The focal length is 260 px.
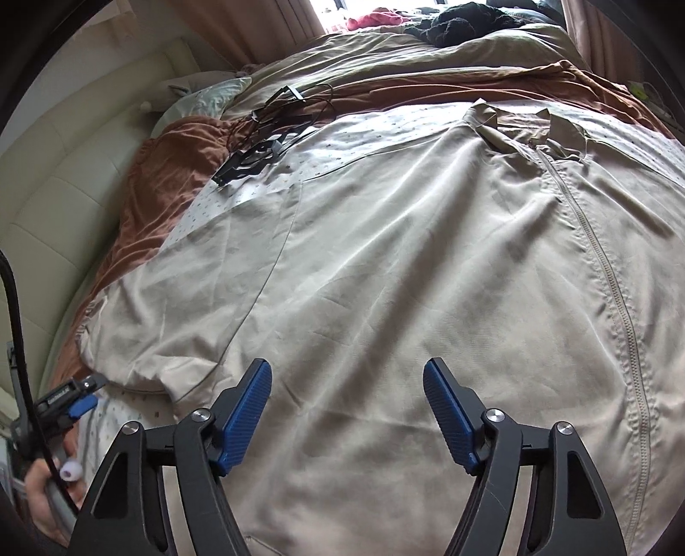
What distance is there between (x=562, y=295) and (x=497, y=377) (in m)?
0.075

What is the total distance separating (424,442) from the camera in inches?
4.54

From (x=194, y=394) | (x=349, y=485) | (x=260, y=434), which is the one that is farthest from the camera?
(x=194, y=394)

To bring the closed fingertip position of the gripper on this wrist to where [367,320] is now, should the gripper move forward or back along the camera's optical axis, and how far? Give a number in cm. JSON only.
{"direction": "forward", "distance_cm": 3.9}

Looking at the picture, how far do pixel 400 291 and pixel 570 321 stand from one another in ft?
0.384

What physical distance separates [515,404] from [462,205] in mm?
159

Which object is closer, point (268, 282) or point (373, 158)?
point (268, 282)

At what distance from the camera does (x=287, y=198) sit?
11.96 inches

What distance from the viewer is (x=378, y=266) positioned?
0.191 metres

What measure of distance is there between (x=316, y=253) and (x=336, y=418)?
0.139m

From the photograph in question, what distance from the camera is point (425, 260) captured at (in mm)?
180

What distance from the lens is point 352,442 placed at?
0.124 metres

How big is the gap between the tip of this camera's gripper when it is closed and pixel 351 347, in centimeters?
3.2

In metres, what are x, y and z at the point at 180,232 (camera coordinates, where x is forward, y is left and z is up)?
(0.385, 0.284, 0.110)

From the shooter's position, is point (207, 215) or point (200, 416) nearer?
point (200, 416)

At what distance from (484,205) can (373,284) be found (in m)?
0.121

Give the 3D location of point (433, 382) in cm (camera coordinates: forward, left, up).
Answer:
(10.0, -3.5, -3.5)

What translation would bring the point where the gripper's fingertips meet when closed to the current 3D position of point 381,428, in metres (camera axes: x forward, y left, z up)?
(-0.004, -0.017, -0.032)

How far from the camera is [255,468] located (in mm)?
129

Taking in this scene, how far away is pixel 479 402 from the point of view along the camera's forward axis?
3.15 inches

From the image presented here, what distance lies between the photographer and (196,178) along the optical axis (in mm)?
502

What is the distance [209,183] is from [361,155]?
33.3 cm

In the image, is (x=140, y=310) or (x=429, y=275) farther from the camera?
(x=140, y=310)

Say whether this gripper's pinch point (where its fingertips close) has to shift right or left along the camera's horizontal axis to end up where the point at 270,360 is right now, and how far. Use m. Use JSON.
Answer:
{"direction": "left", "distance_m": 0.051}

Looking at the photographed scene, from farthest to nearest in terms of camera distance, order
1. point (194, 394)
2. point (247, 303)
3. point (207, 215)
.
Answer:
point (207, 215), point (247, 303), point (194, 394)

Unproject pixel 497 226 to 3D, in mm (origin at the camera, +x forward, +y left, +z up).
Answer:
(178, -118, 54)

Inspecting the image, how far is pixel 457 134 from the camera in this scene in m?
0.258
